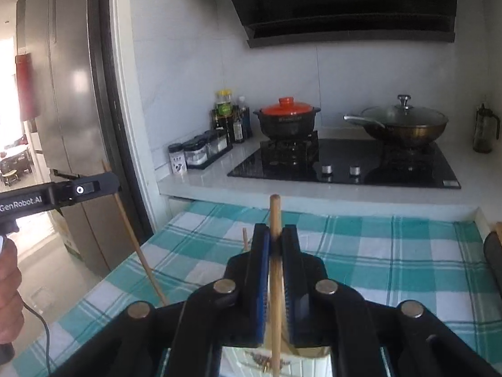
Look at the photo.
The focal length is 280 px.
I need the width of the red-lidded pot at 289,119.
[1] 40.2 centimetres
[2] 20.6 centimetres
[2]
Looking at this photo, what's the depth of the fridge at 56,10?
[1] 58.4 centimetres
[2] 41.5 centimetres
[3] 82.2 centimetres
[3]
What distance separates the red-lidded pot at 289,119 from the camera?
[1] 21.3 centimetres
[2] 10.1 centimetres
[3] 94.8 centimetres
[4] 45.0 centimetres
[3]
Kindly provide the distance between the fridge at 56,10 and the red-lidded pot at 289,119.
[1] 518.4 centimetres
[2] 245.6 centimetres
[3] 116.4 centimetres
[3]
